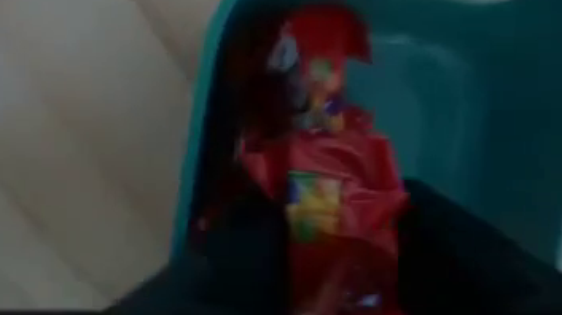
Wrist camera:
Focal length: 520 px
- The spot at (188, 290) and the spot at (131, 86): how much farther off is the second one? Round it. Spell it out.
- Eight centimetres.
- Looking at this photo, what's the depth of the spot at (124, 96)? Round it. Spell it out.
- Fourteen centimetres.
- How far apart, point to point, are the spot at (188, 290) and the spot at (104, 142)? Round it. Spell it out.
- Nine centimetres.
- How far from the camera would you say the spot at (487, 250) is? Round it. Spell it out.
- Seven centimetres.
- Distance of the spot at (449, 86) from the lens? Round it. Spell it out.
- Sixteen centimetres.
